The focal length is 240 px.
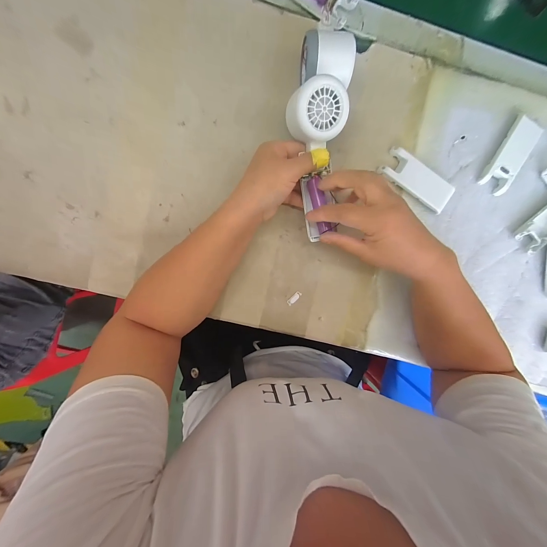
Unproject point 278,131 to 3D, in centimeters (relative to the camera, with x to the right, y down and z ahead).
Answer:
(0.7, -18.4, 30.7)

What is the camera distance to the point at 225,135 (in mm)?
310

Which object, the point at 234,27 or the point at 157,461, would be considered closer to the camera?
the point at 157,461

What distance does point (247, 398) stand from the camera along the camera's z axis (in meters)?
0.241

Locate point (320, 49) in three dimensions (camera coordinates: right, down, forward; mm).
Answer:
(50, -239, 254)

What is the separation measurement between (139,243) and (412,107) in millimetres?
402

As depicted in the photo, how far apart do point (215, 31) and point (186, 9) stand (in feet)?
0.127

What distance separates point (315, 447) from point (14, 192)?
0.443m

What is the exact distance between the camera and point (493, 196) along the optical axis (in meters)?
0.334

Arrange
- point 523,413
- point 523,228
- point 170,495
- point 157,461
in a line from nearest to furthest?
point 170,495 → point 157,461 → point 523,413 → point 523,228

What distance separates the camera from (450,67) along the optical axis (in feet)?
1.014

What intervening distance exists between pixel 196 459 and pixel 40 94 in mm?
442

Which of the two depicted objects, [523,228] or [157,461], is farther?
[523,228]

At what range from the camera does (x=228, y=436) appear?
0.670ft

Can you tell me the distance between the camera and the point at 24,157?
0.947ft

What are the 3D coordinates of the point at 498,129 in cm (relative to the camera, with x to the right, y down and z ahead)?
(30.4, -19.5, 32.1)

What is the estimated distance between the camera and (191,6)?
0.287 m

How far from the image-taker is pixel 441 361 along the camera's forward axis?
310 millimetres

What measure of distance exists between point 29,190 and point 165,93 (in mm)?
207

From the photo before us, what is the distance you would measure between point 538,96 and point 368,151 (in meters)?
0.253

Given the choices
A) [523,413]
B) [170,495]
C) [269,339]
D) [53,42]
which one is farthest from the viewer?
[269,339]

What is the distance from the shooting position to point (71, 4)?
10.90 inches
